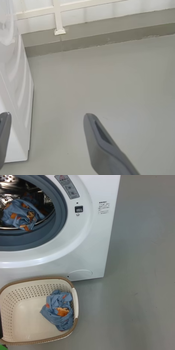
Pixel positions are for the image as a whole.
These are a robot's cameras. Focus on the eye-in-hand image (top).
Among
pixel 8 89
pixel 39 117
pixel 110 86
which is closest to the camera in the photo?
pixel 8 89

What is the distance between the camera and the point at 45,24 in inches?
44.91

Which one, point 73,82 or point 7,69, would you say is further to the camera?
point 73,82

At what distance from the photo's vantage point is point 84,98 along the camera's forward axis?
2.484 ft

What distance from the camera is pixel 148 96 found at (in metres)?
0.746

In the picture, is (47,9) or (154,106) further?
(47,9)

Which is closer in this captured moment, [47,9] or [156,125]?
[156,125]

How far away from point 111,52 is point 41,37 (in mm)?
423

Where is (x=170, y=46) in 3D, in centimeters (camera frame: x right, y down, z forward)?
(39.9, -20.1, 102.6)

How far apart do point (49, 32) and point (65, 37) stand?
0.147 meters

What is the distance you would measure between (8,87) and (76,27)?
888mm

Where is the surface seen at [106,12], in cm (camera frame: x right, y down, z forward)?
(11.8, -47.3, 123.0)

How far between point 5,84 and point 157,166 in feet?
1.443

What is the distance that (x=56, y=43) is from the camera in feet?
3.451

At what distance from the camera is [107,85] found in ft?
2.682

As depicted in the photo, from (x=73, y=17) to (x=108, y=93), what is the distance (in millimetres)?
664

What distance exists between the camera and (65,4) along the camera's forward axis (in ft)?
3.412

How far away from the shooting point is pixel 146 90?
0.775m

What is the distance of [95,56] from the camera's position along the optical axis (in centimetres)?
102.4

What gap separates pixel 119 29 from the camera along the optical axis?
1.101 m

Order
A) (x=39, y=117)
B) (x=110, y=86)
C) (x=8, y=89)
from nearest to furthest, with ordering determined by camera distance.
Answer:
1. (x=8, y=89)
2. (x=39, y=117)
3. (x=110, y=86)

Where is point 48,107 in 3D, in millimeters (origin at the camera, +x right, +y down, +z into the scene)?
(-150, 82, 719)

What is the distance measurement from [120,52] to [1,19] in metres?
0.711
